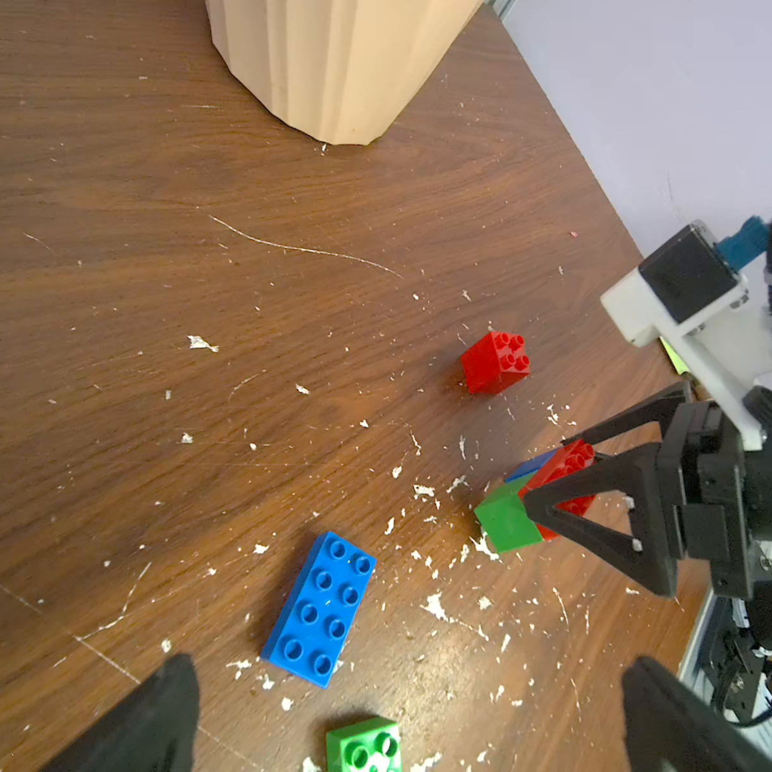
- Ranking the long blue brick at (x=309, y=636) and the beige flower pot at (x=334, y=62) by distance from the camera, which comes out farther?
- The beige flower pot is farther.
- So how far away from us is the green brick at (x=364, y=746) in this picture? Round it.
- Roughly 8 inches.
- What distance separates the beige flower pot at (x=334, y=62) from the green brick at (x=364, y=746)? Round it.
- Approximately 15 inches.
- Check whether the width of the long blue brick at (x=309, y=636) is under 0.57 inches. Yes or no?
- no
